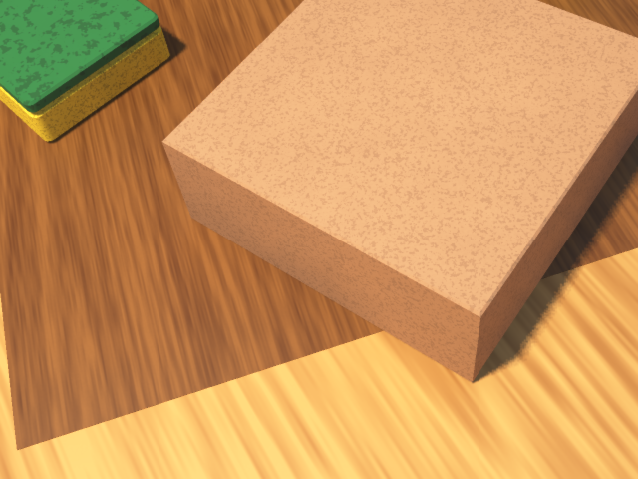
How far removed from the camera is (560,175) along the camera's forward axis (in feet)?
0.836

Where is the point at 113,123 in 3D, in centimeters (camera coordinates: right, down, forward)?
(-8.5, -4.8, 34.7)

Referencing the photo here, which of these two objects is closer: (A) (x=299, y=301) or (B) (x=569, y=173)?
(B) (x=569, y=173)

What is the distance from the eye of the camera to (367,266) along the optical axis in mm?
253

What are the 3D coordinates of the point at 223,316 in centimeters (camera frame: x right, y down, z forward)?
(-3.3, 2.7, 29.1)

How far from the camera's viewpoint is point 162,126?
0.343 meters

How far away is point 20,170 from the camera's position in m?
0.337

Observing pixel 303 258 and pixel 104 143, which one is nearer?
pixel 303 258

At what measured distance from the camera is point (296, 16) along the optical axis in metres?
0.305

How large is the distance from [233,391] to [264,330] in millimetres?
24

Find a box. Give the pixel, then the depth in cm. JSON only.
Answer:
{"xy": [414, 157], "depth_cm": 26.4}

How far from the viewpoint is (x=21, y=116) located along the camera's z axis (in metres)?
0.346

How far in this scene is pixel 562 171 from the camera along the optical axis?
25.5 centimetres

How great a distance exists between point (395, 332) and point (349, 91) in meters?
0.082

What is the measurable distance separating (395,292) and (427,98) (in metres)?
0.068

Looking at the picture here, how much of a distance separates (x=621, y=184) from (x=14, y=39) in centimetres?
24.6

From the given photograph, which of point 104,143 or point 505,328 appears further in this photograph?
point 104,143

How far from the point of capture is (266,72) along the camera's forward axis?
29.1 cm
